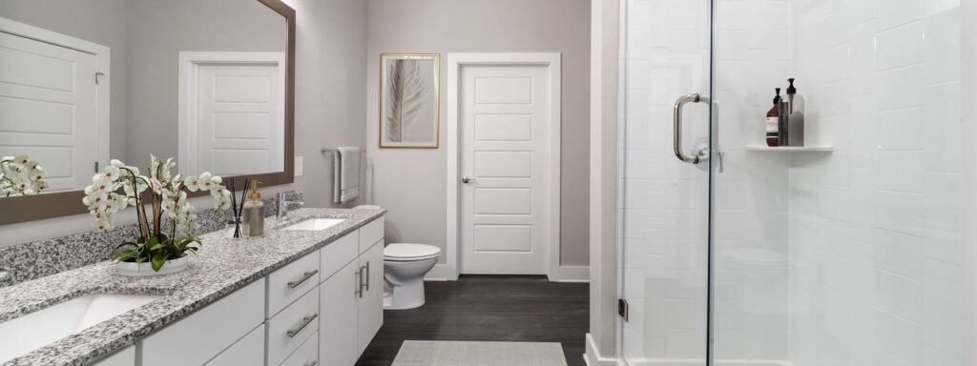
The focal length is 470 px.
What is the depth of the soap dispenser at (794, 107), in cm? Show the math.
Opposite edges: (794, 78), (793, 146)
Real span ≈ 21.6 cm
Span in the image = √((794 − 793)² + (146 − 78)²) = 68 px
Distance from the camera = focal length × real span / span in the image = 470 × 21.6 / 68 = 149.3 cm
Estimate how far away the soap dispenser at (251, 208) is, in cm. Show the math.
Opposite edges: (253, 180), (253, 237)
Real span ≈ 21.7 cm
Span in the image = 237 − 180 = 57 px
Distance from the camera = focal length × real span / span in the image = 470 × 21.7 / 57 = 178.9 cm
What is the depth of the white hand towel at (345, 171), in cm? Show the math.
Opposite edges: (347, 146), (346, 202)
Real span ≈ 38.7 cm
Span in the image = √((347 − 346)² + (202 − 146)²) = 56 px
Distance from the camera = focal length × real span / span in the image = 470 × 38.7 / 56 = 324.8 cm
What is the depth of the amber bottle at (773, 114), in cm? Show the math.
Opposite edges: (776, 87), (774, 146)
Real span ≈ 18.2 cm
Span in the image = √((776 − 774)² + (146 − 87)²) = 59 px
Distance from the camera = focal length × real span / span in the image = 470 × 18.2 / 59 = 145.0 cm
